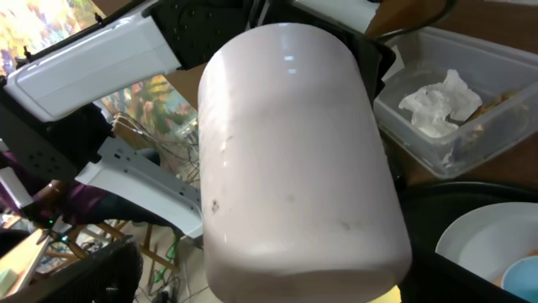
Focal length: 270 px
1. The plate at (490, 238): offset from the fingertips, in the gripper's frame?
294 millimetres right, 182 millimetres down, 207 millimetres forward
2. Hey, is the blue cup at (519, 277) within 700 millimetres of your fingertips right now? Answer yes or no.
Yes
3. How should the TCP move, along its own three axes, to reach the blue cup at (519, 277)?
240 millimetres right, 145 millimetres down, 115 millimetres forward
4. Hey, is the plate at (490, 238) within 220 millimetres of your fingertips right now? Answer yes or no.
No
